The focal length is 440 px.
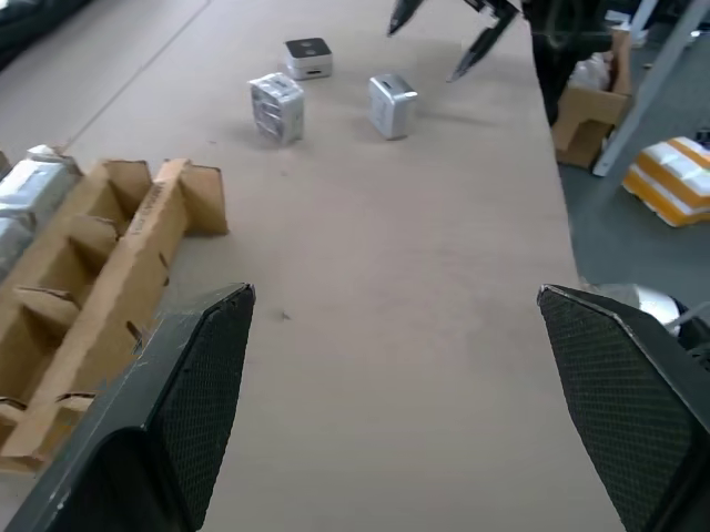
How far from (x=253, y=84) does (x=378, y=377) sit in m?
0.234

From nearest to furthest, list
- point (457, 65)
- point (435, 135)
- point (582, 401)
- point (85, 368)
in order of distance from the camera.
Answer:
point (582, 401), point (85, 368), point (435, 135), point (457, 65)

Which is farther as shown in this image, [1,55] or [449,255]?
[1,55]

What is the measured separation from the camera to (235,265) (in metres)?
0.267

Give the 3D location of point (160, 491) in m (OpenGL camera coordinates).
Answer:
(-0.028, -0.032, -0.063)

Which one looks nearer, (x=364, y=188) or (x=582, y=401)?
(x=582, y=401)

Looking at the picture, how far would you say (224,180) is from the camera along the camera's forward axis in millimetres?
316

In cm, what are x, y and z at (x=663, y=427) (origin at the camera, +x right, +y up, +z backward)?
(4.4, -2.3, -6.2)

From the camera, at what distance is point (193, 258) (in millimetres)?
269

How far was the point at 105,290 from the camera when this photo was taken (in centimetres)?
20.4

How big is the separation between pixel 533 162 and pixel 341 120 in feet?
0.522

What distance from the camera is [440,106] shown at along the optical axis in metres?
0.386

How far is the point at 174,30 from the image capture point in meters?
0.461

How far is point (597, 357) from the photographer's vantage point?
8.0 cm

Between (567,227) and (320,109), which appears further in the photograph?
(320,109)

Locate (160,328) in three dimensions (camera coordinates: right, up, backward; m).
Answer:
(-0.033, -0.010, -0.074)

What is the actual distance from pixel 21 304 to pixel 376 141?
0.258 m

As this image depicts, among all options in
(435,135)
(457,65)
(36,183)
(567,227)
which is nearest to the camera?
(36,183)

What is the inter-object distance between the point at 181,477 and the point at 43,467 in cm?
15.1

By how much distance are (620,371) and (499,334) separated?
6.87 inches

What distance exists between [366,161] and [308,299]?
0.441 ft

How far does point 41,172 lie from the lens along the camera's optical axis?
24.0cm

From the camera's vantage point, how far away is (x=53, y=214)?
9.23 inches
